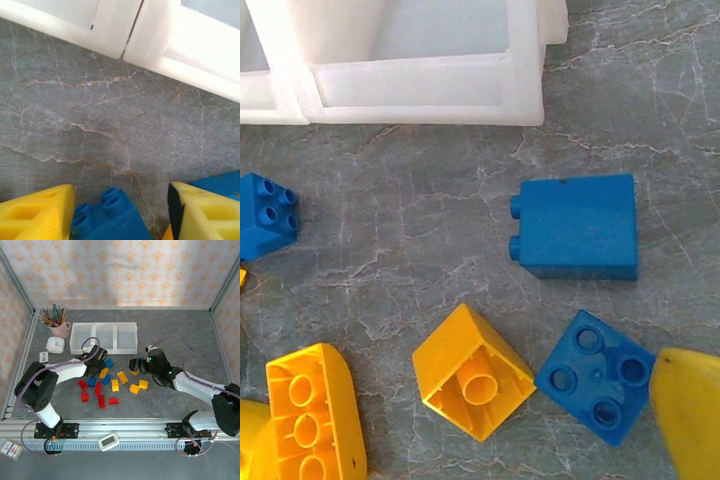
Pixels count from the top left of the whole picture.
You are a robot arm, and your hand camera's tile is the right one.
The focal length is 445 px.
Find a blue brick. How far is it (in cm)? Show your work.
Pixel: (593, 373)
Edge pixels: (574, 417), (625, 337)
Size in pixels = sqrt((625 - 574)^2 + (417 - 337)^2) = 95 px
Actual size ≈ 3.1 cm
Depth = focal length * actual size / size in pixels = 445 * 3.1 / 95 = 14.5 cm
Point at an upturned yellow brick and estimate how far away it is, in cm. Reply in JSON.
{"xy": [472, 371], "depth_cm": 16.0}
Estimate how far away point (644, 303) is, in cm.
16.4
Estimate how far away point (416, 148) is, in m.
0.23
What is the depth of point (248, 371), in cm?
23.1
